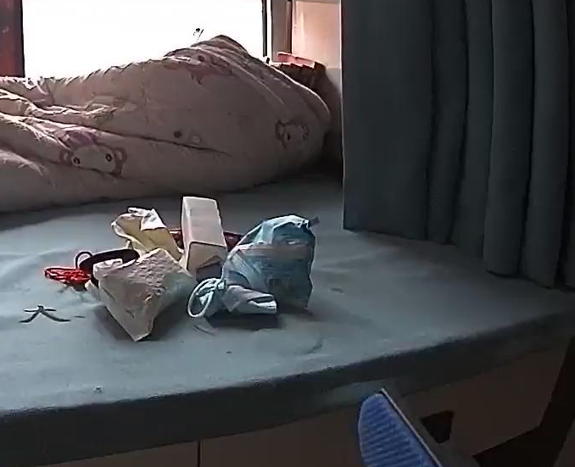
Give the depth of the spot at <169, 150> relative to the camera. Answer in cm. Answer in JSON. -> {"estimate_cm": 81.4}
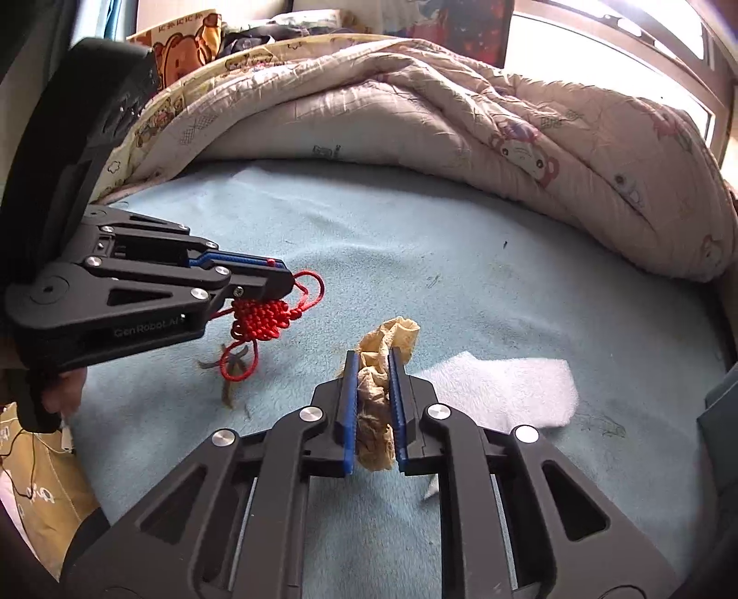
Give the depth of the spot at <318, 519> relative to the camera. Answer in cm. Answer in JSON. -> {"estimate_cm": 10.4}
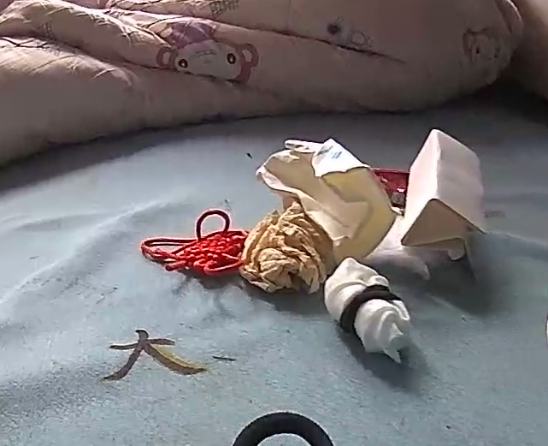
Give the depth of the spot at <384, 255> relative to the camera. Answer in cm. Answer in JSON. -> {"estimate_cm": 29.3}
